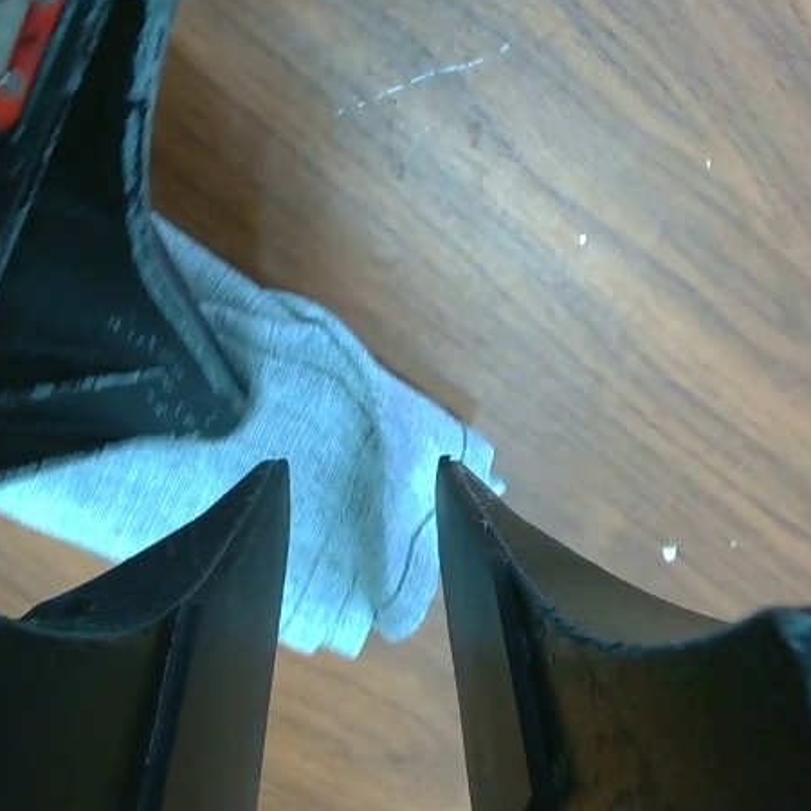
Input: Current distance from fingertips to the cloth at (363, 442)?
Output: Approx. 1.5 inches
